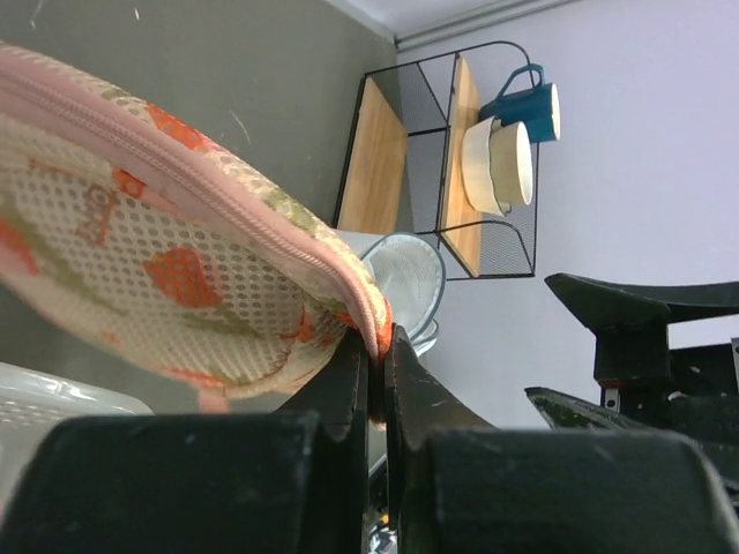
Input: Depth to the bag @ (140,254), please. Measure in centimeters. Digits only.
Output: 13.4
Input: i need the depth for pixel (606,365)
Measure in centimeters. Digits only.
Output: 32.9
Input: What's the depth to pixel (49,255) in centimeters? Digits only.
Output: 13.8
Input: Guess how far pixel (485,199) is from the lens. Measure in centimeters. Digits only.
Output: 62.1
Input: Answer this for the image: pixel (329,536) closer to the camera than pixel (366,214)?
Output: yes
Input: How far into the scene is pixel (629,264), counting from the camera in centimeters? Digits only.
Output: 79.2
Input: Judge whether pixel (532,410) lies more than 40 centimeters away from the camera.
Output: yes
